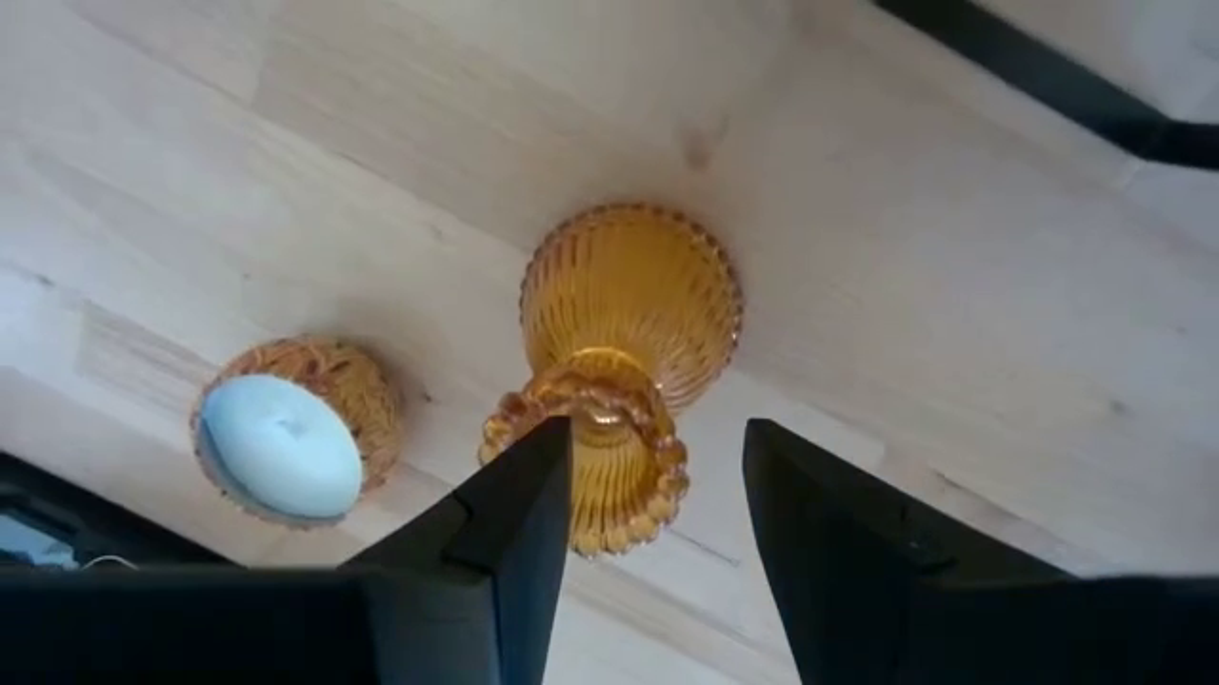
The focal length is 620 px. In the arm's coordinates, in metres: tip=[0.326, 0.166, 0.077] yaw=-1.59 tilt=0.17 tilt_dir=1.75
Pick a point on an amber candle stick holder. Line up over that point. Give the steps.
Amber candle stick holder: at (629, 288)
Going straight down, the gripper lands at: (674, 406)
Offset right in the image ≈ -0.015 m
Offset up in the image ≈ 0.012 m
Image right, in the arm's axes = (cos(yaw), sin(yaw)) = (cos(-1.59), sin(-1.59)) = (-0.019, -1.000)
Image up, in the arm's axes = (-sin(yaw), cos(yaw)) = (1.000, -0.019)
Move = offset right × image right + offset up × image up = -0.015 × (-0.019, -1.000) + 0.012 × (1.000, -0.019) = (0.012, 0.015) m
Goal = tip + move = (0.326, 0.166) + (0.012, 0.015) = (0.338, 0.181) m
Distance to move = √(0.012² + 0.015²) = 0.019 m
Lined up to begin with (within 0.02 m)? 0.019 < 0.02, so yes
